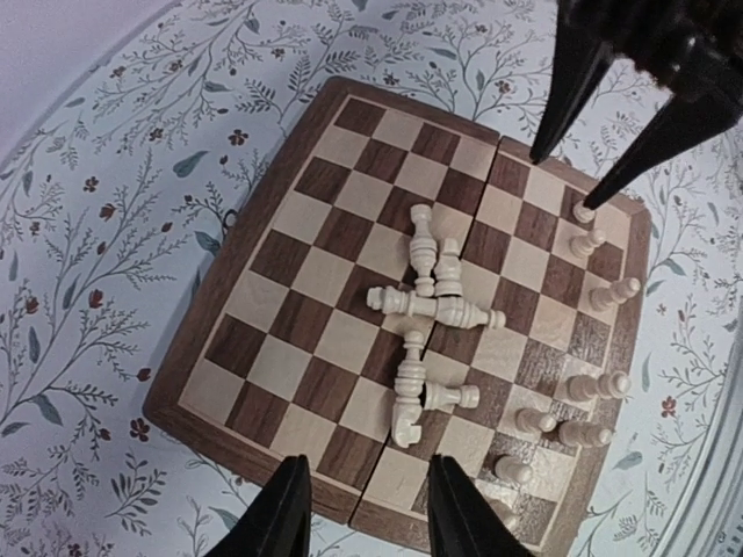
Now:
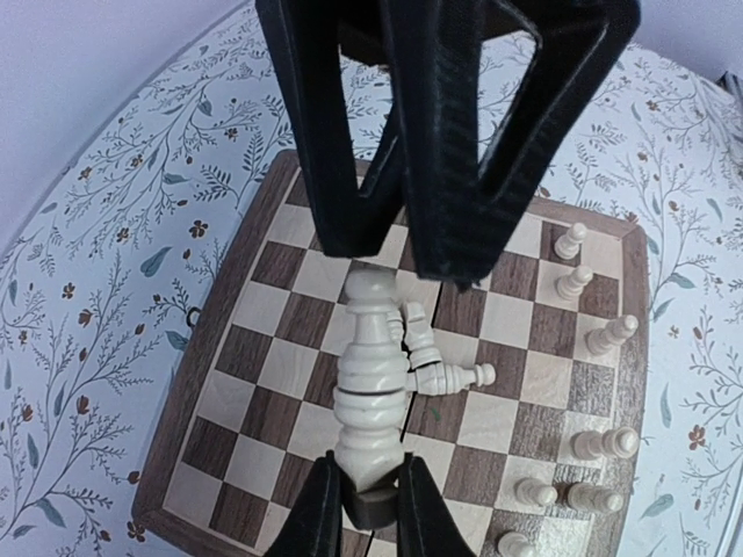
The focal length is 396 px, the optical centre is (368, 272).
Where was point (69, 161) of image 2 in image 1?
[100, 59]
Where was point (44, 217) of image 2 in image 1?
[69, 111]
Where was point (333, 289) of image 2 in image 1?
[374, 209]
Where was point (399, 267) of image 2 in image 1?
[436, 200]
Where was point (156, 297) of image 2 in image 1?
[187, 198]
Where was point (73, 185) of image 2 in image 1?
[104, 82]
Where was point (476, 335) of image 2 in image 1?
[498, 272]
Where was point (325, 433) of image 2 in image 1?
[353, 341]
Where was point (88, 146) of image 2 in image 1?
[123, 46]
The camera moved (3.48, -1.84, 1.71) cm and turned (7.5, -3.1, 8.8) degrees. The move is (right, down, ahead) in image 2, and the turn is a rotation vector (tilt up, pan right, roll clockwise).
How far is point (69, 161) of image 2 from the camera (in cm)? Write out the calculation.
Match in image 1: (100, 59)
Lens distortion: too large to triangulate
Estimated depth ≈ 37.6 cm
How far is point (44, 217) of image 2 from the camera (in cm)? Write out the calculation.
Match in image 1: (69, 111)
Lens distortion: too large to triangulate
Estimated depth ≈ 32.7 cm
